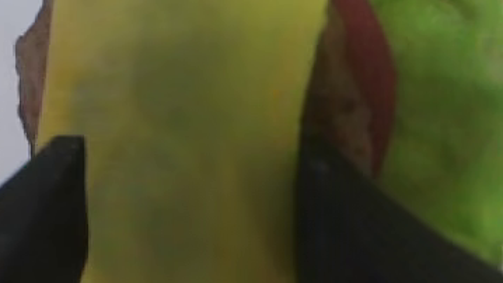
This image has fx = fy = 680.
lateral and vertical TCP move to the lettuce seen at x=423, y=67 (centimeters; count right and down as positive) = (5, -1)
the lettuce seen at x=423, y=67 z distance from camera (centimeters) = 14
the cheese seen at x=175, y=152 observed depth (centimeters) = 13
